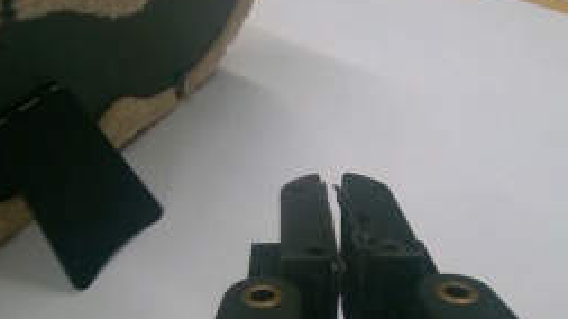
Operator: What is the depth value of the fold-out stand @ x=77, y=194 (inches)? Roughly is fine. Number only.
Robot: 8
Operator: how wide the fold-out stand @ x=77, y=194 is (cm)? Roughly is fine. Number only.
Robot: 4
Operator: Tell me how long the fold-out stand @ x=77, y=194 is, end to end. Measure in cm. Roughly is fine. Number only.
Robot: 7
